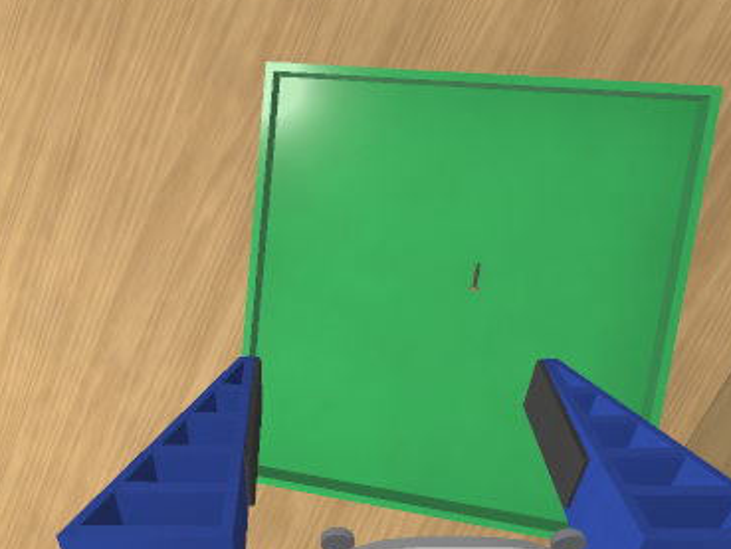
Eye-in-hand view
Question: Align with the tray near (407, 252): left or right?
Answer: right

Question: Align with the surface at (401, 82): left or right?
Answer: right

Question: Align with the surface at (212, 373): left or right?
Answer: left

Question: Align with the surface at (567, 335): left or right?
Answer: right

